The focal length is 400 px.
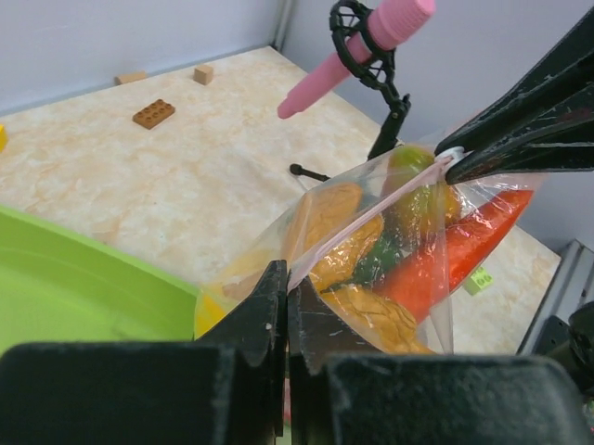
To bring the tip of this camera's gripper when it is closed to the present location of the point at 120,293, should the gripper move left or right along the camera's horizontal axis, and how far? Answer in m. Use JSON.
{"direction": "left", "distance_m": 0.170}

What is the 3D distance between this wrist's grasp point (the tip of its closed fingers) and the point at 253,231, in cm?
38.8

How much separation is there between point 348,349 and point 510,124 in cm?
15.9

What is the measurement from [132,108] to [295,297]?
1.999 ft

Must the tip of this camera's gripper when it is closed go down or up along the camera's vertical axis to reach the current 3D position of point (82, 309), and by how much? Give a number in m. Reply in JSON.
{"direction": "down", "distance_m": 0.069}

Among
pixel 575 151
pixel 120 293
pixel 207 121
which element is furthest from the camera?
pixel 207 121

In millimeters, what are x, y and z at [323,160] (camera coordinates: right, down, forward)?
(43, -103, 670)

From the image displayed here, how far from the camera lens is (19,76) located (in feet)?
1.801

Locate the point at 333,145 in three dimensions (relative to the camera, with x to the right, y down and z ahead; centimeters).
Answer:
(6.3, -13.6, 70.7)

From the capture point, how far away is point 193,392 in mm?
31

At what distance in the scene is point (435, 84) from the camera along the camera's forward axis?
2.454 ft

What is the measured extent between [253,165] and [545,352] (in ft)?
1.556

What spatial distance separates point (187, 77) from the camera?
0.718 m

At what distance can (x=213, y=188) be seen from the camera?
1.842 feet

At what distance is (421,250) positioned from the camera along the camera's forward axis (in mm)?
221

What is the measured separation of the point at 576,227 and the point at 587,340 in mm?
365

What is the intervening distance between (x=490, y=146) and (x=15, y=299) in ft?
1.422

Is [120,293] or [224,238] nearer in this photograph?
[120,293]

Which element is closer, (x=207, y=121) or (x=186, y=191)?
(x=186, y=191)

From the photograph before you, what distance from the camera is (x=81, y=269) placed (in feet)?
1.251

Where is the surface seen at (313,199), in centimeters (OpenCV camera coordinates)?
(0.9, -1.3, 22.6)

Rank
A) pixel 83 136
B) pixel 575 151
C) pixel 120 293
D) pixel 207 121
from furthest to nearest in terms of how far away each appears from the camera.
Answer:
pixel 207 121
pixel 83 136
pixel 120 293
pixel 575 151

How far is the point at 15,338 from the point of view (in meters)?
0.364

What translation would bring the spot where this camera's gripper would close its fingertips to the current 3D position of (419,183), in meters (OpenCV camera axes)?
(0.069, -0.040, 0.066)

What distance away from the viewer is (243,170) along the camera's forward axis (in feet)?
1.979

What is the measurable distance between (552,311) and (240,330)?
649 millimetres

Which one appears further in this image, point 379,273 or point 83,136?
point 83,136
